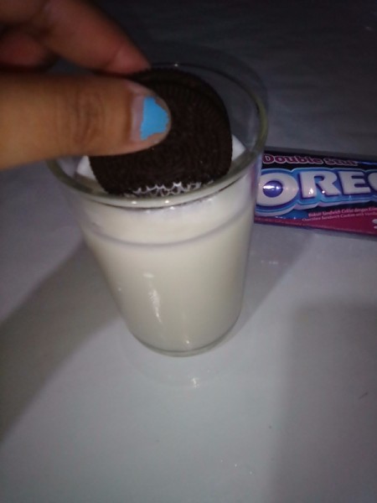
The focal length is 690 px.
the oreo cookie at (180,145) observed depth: 21.2 centimeters
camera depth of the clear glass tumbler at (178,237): 21.5 centimeters
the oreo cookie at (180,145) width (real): 4.2 centimeters
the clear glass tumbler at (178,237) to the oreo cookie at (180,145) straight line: 2.8 centimeters
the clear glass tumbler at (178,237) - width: 7.2 centimeters
